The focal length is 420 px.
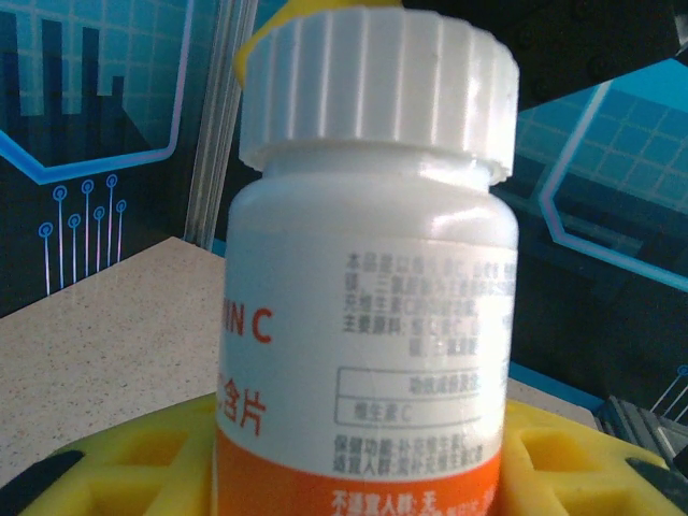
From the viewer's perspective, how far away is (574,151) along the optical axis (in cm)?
54.9

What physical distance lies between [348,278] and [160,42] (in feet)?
1.893

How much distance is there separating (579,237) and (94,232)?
25.49 inches

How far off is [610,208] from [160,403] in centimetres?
59.6

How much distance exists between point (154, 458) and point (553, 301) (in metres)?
0.650

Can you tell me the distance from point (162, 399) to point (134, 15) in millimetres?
412

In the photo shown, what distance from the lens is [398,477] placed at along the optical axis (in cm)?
4.6

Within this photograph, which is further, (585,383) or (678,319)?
(585,383)

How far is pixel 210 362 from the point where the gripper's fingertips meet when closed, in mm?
415

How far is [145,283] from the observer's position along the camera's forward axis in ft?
1.852

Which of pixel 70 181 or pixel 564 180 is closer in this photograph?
pixel 70 181

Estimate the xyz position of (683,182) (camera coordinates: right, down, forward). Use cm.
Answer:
(43.1, -9.6, 52.6)

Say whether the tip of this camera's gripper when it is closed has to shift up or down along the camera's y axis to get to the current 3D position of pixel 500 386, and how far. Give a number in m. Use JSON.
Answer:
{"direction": "up", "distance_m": 0.016}

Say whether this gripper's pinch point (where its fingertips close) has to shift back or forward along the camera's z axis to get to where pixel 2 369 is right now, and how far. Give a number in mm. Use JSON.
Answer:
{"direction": "forward", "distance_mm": 292}

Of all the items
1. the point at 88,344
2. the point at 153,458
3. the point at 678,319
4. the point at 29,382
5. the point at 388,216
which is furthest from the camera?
the point at 678,319

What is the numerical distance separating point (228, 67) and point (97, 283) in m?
0.355

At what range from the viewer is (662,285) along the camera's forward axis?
57.2 cm

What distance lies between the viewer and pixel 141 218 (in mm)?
598

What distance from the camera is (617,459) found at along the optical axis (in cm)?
6.3

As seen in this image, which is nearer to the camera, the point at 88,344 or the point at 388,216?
the point at 388,216

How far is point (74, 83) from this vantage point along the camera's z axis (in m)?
0.420

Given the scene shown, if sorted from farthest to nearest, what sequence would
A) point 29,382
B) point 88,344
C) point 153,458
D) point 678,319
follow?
point 678,319 > point 88,344 > point 29,382 > point 153,458

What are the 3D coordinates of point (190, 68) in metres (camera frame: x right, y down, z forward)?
(-0.212, -0.262, 0.575)

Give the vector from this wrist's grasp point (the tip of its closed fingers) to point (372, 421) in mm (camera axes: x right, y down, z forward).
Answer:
(2, -16, -47)

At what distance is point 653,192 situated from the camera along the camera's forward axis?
0.540m

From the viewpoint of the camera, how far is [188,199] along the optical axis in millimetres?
697

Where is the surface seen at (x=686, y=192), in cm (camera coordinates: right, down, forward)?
(43.8, -8.2, 53.0)
